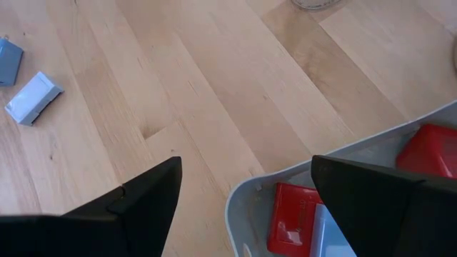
- How far laterally do the gripper fingers have to travel to be aligned with the red block located at <427, 157>? Use inches. Number only. Positive means right.
= 5.2
- How far to go forward till I'm level with the grey tray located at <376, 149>? Use inches. Number only.
= 3.9
- What is the remaining forward travel for the fingers to reach the red block located at <427, 157>? Use inches. Number only.
= 2.0
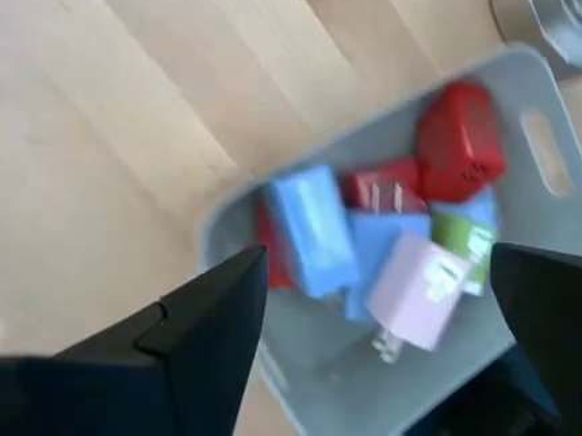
- How far laterally do the gripper fingers have to travel to be aligned with the red block located at <460, 156>? Use inches. Number only. Use signs: + is right.
= 2.1
- How far to go forward till I'm level with the blue block located at <301, 194>? Use inches. Number only.
= 3.7
- What is the remaining forward travel for the fingers to reach the red block located at <460, 156>? Use inches. Number only.
= 5.1
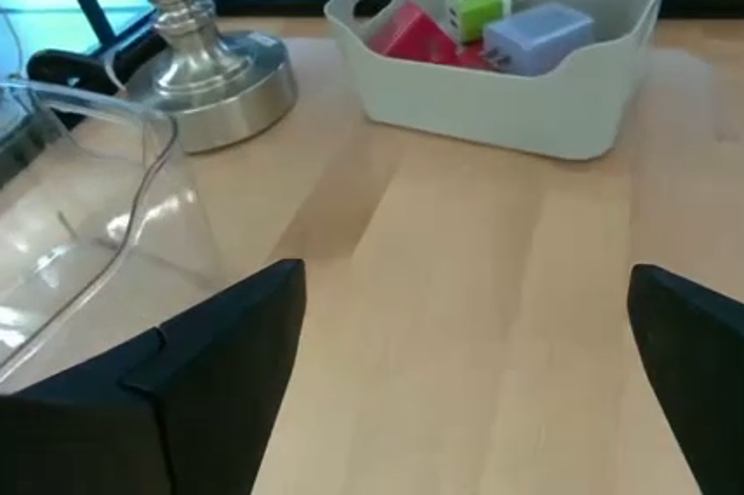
- How far laterally do the gripper fingers have to travel to be aligned with the light-blue charger block? Use inches. Number only. Use signs: + is right.
= 2.5
- How far to go forward till I'm level with the light-blue charger block? Use inches. Number only.
= 10.1
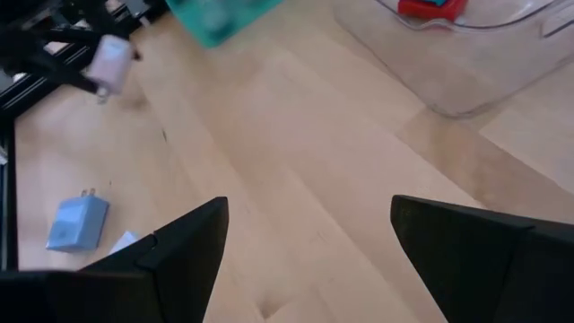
- How far laterally do the gripper fingers have to travel to be aligned with the light-blue block located at <81, 215>? Use inches. Number only. Count right as positive.
= -9.2
- How far to go forward till I'm level with the light-blue block located at <81, 215>? Use inches. Number only.
= 7.0
